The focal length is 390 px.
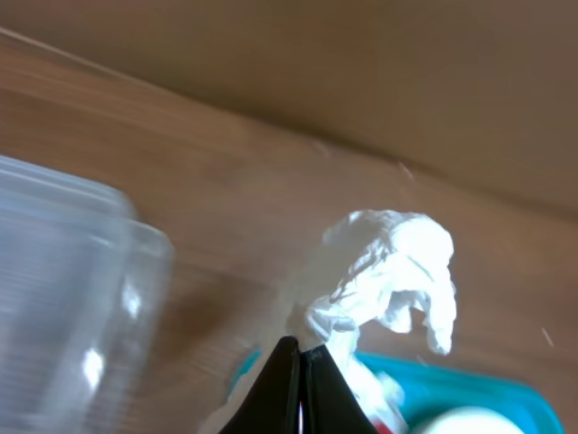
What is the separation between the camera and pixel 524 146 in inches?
13.62

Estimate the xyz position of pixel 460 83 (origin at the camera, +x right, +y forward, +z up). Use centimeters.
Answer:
(13.2, 29.4, 10.2)

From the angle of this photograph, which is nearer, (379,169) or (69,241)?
(69,241)

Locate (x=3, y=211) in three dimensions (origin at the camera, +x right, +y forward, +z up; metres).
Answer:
(-0.251, 0.349, 0.005)

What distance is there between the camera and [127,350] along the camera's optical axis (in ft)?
1.069

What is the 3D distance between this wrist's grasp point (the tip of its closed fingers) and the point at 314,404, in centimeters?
3.2

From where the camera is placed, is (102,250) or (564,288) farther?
(564,288)

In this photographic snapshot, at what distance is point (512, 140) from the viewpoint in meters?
0.341

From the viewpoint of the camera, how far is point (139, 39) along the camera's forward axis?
1.134ft

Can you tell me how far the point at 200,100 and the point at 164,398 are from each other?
0.285 meters

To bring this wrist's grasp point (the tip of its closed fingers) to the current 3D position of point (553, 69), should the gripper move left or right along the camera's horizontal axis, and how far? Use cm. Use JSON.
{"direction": "right", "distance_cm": 17.8}

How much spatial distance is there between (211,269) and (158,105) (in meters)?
0.178

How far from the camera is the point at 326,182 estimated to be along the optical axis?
0.404 m

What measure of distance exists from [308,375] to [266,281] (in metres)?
0.293

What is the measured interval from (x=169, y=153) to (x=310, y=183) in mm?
143

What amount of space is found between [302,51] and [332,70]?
1.16 inches

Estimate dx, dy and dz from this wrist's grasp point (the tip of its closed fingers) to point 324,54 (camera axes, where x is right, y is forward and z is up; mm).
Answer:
(26, 209, 160)

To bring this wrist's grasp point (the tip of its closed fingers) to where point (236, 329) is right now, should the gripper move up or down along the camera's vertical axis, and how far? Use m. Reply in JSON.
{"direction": "down", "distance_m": 0.066}

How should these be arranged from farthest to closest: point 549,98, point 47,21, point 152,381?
point 47,21 → point 152,381 → point 549,98

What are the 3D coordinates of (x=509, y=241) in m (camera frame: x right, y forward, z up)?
(0.240, 0.414, -0.027)

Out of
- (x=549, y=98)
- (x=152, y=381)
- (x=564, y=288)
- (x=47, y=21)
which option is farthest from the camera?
(x=564, y=288)

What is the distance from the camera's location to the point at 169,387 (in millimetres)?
326

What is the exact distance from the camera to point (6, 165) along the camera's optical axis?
0.363m

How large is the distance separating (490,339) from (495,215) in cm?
13.3

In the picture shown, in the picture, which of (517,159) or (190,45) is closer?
(190,45)

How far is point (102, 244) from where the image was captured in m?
0.352

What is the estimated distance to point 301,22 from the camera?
0.280 m
